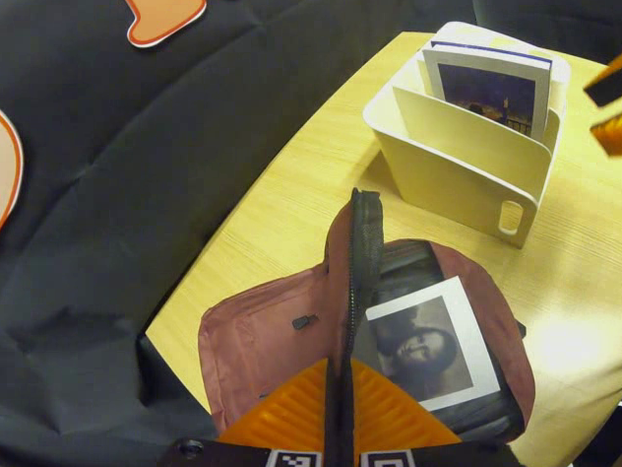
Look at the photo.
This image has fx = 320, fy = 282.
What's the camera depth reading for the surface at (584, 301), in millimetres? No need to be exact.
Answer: approximately 301 mm
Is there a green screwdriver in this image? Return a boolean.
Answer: false
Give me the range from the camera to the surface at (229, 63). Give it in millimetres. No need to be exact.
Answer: approximately 406 mm
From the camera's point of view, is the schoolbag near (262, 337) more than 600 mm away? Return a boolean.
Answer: false
